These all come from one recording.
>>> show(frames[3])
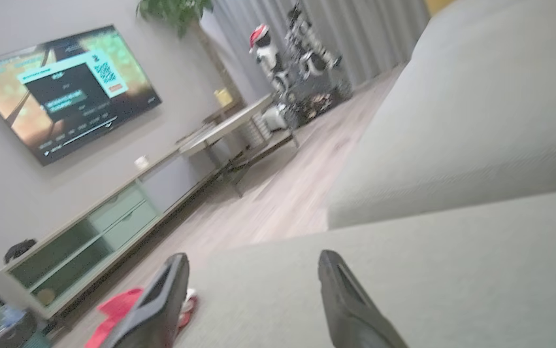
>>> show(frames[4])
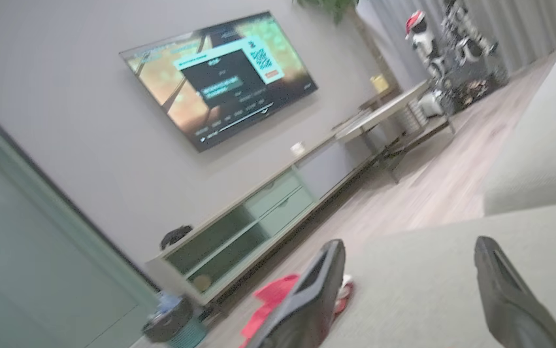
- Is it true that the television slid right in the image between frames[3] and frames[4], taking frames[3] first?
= yes
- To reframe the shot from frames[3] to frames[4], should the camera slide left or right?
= left
